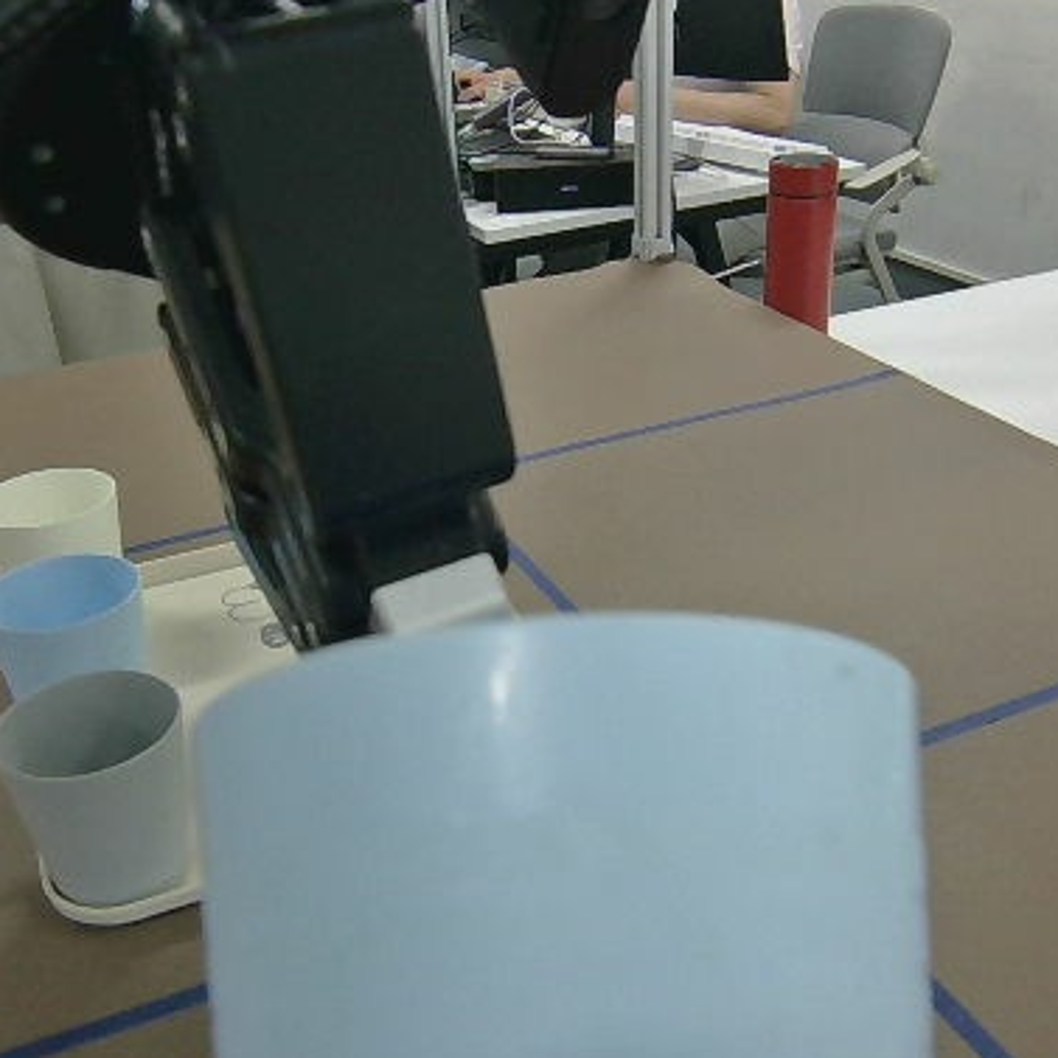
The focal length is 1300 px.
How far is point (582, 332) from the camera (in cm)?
118.4
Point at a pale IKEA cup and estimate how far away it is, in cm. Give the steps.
Position in the image: (105, 775)
Opposite edges: (73, 681), (128, 902)
Span in pixels = √((128 - 73)² + (902 - 681)²) = 228 px
Real span ≈ 9.7 cm
Distance from the camera = focal length · real span / span in pixels = 1300 · 9.7 / 228 = 55.3 cm
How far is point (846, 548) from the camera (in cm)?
80.6
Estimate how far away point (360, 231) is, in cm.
17.0
